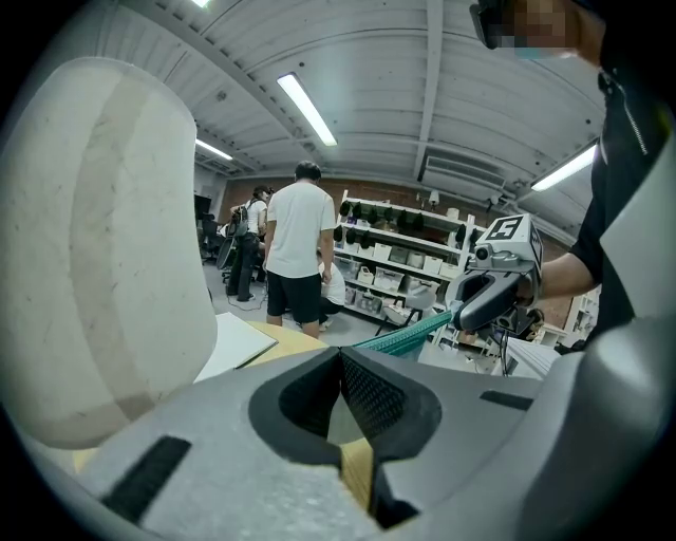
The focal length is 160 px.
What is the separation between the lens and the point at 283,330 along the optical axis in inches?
19.23

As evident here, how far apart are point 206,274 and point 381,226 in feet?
11.414

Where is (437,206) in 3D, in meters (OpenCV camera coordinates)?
(1.937, -1.212, 2.700)

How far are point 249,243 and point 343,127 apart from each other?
2353 millimetres

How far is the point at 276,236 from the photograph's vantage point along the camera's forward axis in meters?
1.156

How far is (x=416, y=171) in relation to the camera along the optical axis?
2500 mm

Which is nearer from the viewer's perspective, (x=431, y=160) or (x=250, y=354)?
(x=250, y=354)

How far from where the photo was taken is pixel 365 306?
256.5 cm

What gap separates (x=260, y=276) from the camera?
309.7cm

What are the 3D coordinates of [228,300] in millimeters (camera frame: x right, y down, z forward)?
(-1593, 466, 2034)

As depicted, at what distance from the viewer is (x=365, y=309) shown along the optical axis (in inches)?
101.32

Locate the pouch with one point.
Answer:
(410, 332)

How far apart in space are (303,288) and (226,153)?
13.106 ft

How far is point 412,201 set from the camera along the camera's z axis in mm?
2883

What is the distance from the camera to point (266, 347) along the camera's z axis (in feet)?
1.236

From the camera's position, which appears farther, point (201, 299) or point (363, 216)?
point (363, 216)

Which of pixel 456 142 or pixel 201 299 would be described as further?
pixel 456 142

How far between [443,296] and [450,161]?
7.001ft
